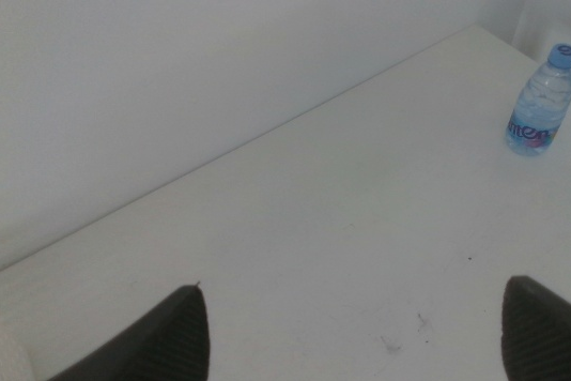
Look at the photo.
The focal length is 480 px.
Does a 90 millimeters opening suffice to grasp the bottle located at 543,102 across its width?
Yes.
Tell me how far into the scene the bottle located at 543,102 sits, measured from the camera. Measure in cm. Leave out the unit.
59.7
